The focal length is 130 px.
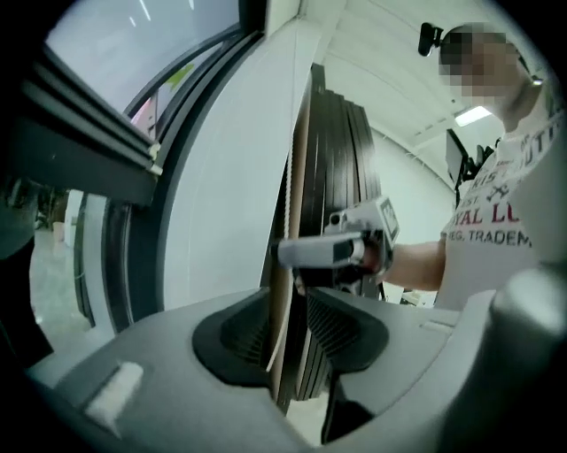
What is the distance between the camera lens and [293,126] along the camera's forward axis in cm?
30.4

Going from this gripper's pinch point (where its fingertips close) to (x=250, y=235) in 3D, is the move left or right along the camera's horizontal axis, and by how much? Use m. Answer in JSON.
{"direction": "left", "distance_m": 0.083}

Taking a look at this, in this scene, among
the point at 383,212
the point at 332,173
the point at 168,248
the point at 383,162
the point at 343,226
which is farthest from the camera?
the point at 383,162

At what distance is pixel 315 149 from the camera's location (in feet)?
1.195

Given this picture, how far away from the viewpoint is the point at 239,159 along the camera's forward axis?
0.287 metres

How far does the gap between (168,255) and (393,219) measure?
1.508 feet

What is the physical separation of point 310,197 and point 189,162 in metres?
0.329

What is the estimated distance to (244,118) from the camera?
0.948 feet

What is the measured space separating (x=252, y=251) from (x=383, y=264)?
24.3 cm

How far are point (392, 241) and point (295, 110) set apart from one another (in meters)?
0.395

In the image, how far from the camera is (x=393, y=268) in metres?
0.176

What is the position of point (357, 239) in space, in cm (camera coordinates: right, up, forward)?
(8.3, -1.7, 14.0)

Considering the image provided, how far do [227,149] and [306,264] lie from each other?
1.037 ft

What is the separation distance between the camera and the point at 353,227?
0.583 ft

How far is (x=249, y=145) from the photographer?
0.951 ft

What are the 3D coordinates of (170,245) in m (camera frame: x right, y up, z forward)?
(-0.274, -0.051, 0.263)

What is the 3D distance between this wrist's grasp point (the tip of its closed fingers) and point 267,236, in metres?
0.191

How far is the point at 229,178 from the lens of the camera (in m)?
0.284

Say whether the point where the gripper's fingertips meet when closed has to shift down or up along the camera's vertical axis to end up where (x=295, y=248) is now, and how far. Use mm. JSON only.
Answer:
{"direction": "up", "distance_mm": 32}

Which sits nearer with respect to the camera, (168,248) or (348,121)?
(168,248)

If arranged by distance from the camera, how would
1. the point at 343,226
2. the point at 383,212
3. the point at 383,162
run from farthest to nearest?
the point at 383,162 > the point at 343,226 > the point at 383,212

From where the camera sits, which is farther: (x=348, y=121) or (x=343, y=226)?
(x=348, y=121)

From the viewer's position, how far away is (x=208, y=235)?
0.277m

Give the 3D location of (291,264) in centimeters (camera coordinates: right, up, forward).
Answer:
(0.6, -3.7, 12.0)

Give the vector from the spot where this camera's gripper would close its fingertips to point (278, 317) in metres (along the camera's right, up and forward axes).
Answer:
(-0.024, -0.203, 0.215)

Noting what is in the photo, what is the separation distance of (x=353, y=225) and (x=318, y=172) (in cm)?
23.8

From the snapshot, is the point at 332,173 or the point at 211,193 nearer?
the point at 211,193
